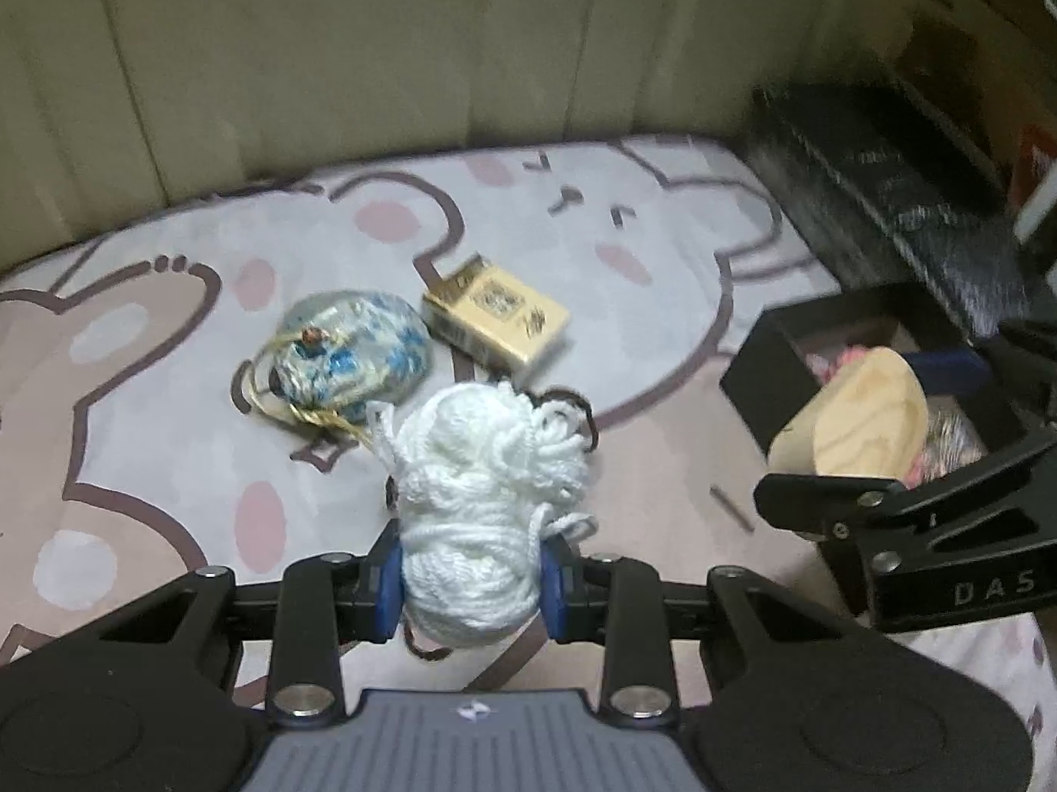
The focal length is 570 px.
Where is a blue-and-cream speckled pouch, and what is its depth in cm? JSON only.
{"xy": [351, 352], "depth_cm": 29.9}
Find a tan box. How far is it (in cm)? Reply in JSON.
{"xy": [495, 311], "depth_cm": 32.8}
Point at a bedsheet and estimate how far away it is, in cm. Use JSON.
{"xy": [112, 425], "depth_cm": 30.2}
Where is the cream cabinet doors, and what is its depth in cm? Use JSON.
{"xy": [335, 34], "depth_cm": 35.8}
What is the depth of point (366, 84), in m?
0.403
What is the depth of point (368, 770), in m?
0.046
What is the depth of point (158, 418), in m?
0.307
